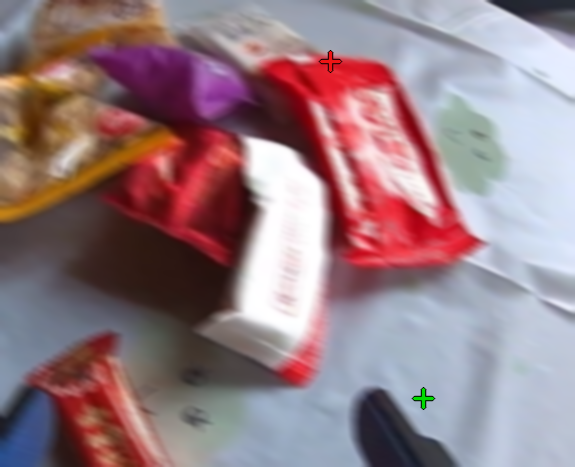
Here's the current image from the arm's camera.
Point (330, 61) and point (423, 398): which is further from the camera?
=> point (330, 61)
